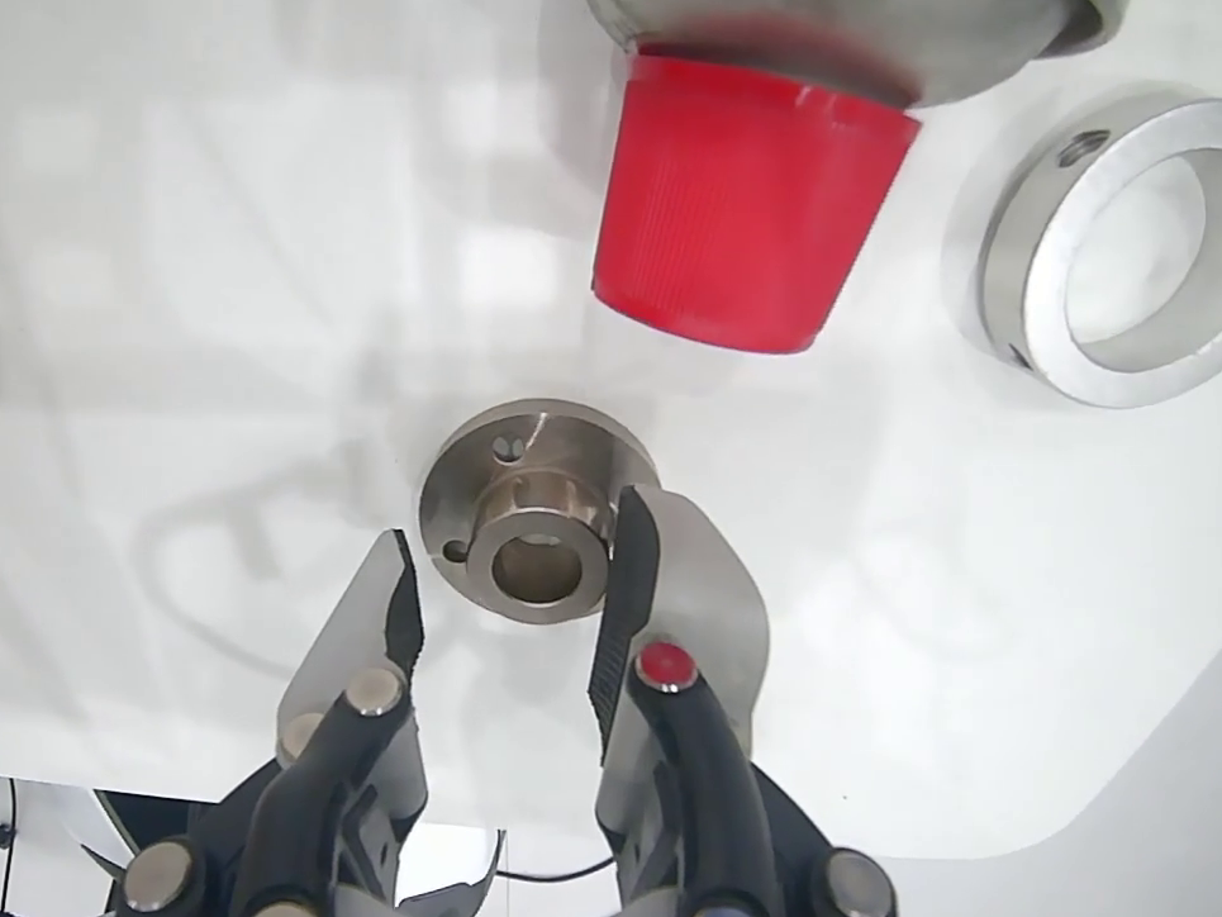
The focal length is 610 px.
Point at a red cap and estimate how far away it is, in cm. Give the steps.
Pixel: (746, 184)
Endpoints: (708, 342), (780, 77)
Apparent span = sqrt((780 - 708)^2 + (342 - 77)^2) = 275 px
Actual span ≈ 2.9 cm
Depth = focal length * actual span / apparent span = 610 * 2.9 / 275 = 6.4 cm
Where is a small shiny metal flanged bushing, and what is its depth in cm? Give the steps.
Pixel: (522, 490)
Endpoints: (484, 605), (576, 405)
Apparent span = sqrt((576 - 484)^2 + (605 - 405)^2) = 220 px
Actual span ≈ 4.7 cm
Depth = focal length * actual span / apparent span = 610 * 4.7 / 220 = 13.0 cm
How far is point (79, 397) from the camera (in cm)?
14.4
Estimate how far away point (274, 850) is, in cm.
6.8
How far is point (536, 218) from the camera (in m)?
0.114
